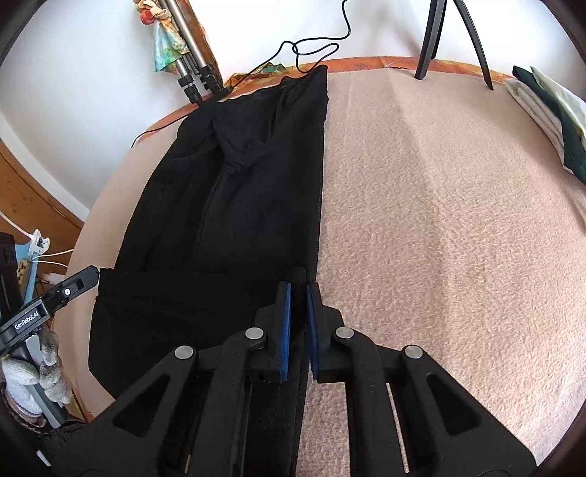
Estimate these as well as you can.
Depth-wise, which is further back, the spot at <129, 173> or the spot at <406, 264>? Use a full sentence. When the spot at <129, 173> and the spot at <406, 264> are compared by camera distance, the farther is the spot at <129, 173>.
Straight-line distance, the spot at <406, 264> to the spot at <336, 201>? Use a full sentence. The estimated distance from the spot at <336, 201> to the spot at <406, 264> is 2.5 in.
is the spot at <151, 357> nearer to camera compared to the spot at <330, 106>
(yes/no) Yes.
